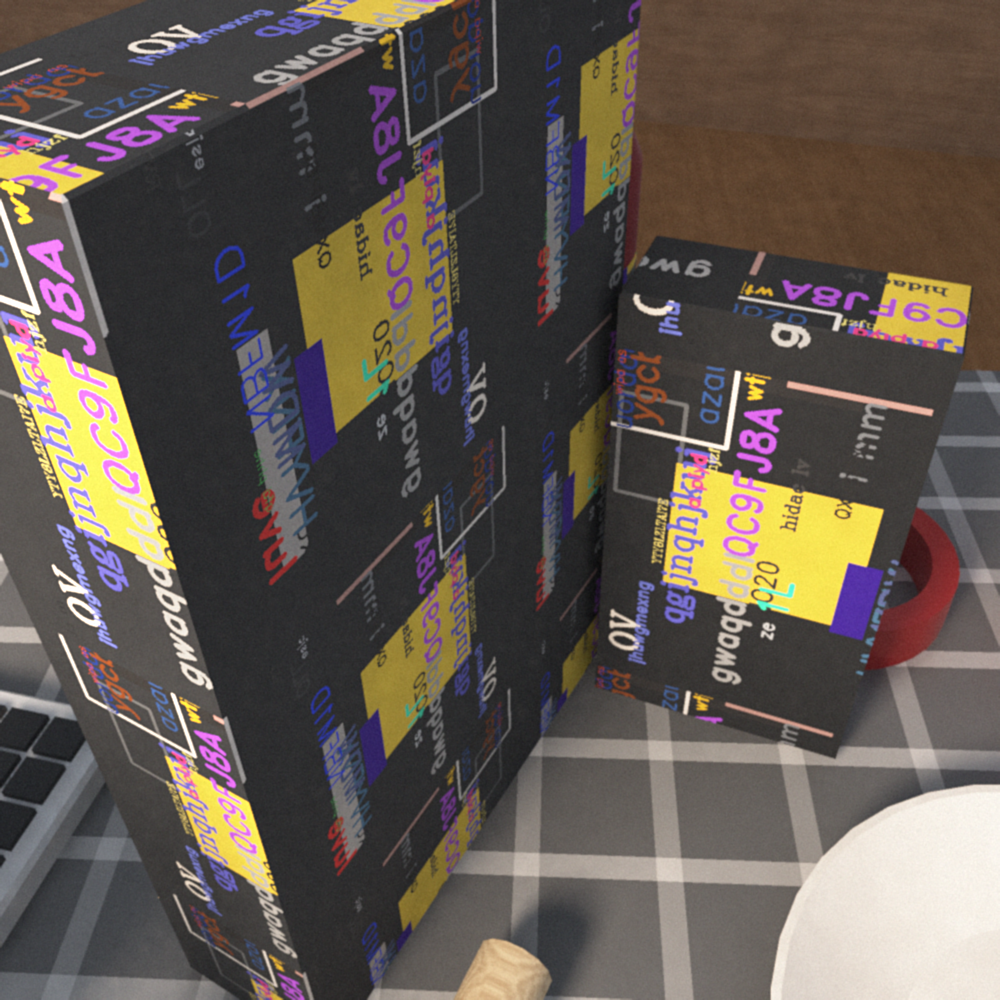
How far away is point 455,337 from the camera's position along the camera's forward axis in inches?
9.71

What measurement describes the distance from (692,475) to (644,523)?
30 mm

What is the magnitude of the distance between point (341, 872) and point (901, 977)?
0.185m

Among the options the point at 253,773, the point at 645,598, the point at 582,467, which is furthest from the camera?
the point at 645,598

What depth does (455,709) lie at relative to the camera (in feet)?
1.059

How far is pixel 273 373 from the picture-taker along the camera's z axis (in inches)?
7.52

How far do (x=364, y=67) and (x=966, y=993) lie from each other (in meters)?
0.325

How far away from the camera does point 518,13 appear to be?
0.225 meters

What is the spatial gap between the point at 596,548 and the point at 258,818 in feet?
0.626

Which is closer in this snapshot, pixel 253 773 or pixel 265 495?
pixel 265 495

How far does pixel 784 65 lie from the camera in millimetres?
2718

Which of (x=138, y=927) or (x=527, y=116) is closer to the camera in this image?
(x=527, y=116)

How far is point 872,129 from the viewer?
2.747 meters

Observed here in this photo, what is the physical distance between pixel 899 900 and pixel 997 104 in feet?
9.069

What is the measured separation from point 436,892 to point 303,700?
155 mm

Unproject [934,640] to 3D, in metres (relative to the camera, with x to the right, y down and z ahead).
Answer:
(0.186, 0.060, 0.448)

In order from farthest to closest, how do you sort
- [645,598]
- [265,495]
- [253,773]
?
[645,598] > [253,773] > [265,495]

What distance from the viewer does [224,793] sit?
0.776 ft

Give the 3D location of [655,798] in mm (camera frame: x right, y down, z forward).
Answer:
(58, 112, 392)

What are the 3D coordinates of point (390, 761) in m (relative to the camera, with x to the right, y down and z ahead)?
(-0.031, 0.073, 0.292)

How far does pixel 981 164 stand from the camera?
2667 mm

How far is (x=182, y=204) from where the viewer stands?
0.158m
